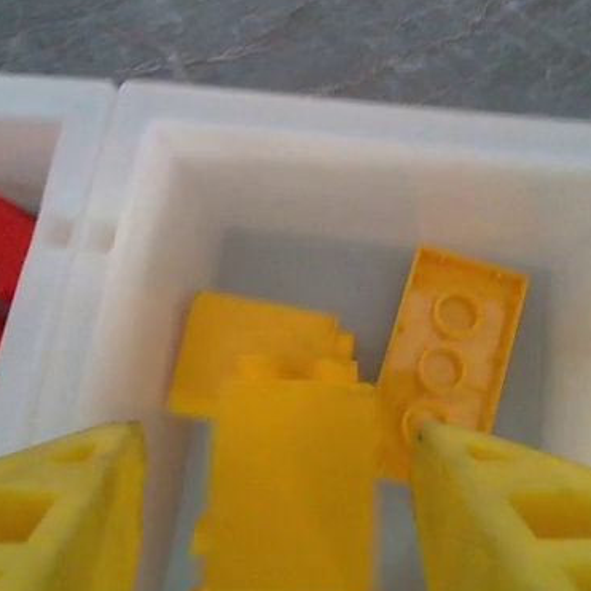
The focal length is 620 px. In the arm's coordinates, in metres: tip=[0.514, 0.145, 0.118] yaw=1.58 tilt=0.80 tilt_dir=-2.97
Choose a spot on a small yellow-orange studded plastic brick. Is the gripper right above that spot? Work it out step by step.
Small yellow-orange studded plastic brick: pixel (293, 462)
Going straight down, the gripper lands at: (300, 448)
Gap right in the image ~ -0.001 m
Gap up in the image ~ -0.003 m
Image right, in the arm's axes = (cos(yaw), sin(yaw)) = (cos(1.58), sin(1.58)) = (-0.009, 1.000)
Image up, in the arm's axes = (-sin(yaw), cos(yaw)) = (-1.000, -0.009)
Move = gap right * image right + gap up * image up = -0.001 * (-0.009, 1.000) + (-0.003) * (-1.000, -0.009) = (0.003, -0.001) m
Goal = tip + move = (0.514, 0.145) + (0.003, -0.001) = (0.517, 0.144) m
Distance to move = sqrt(0.003**2 + (-0.001)**2) = 0.003 m
Lined up (within 0.02 m)? 0.003 < 0.02, so yes
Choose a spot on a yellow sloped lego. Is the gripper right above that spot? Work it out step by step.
Yellow sloped lego: pixel (453, 335)
Going straight down, the gripper lands at: (300, 448)
Gap right in the image ~ 0.036 m
Gap up in the image ~ 0.028 m
Image right, in the arm's axes = (cos(yaw), sin(yaw)) = (cos(1.58), sin(1.58)) = (-0.009, 1.000)
Image up, in the arm's axes = (-sin(yaw), cos(yaw)) = (-1.000, -0.009)
Move = gap right * image right + gap up * image up = 0.036 * (-0.009, 1.000) + 0.028 * (-1.000, -0.009) = (-0.028, 0.036) m
Goal = tip + move = (0.514, 0.145) + (-0.028, 0.036) = (0.486, 0.181) m
Distance to move = sqrt((-0.028)**2 + 0.036**2) = 0.046 m
Lined up (within 0.02 m)? 0.046 >= 0.02, so no
